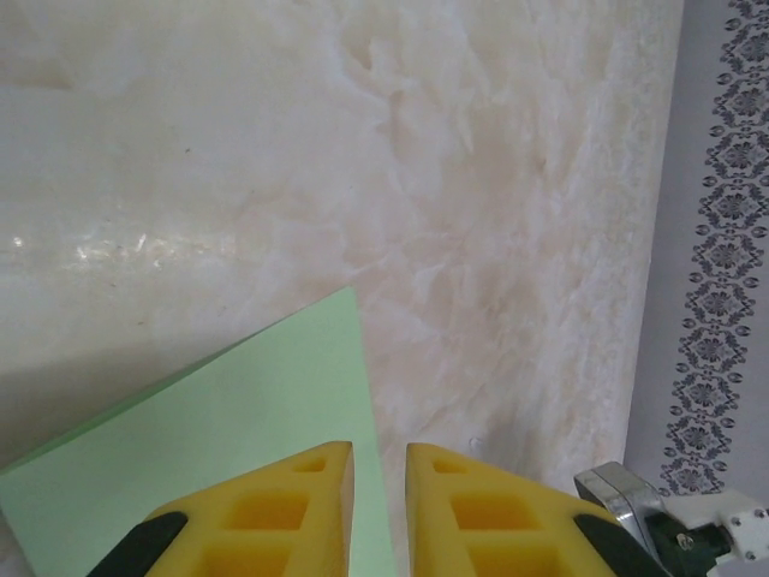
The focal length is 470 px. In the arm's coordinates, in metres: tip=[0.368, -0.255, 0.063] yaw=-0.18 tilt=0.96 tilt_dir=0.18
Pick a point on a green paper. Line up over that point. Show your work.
Green paper: at (286, 391)
Where the gripper would land: (234, 407)
Error right in the picture ≈ 0.017 m
Error up in the picture ≈ -0.001 m
Picture right, in the arm's axes = (cos(yaw), sin(yaw)) = (cos(-0.18), sin(-0.18)) = (0.984, -0.179)
Picture up, in the arm's axes = (-sin(yaw), cos(yaw)) = (0.179, 0.984)
Move = error right · picture right + error up · picture up = 0.017 · (0.984, -0.179) + (-0.001) · (0.179, 0.984) = (0.017, -0.004) m
Target = tip + move = (0.368, -0.255) + (0.017, -0.004) = (0.385, -0.259) m
Length of the move = √(0.017² + (-0.004)²) = 0.017 m
Lined up before moving (within 0.02 m)? 0.017 < 0.02, so yes
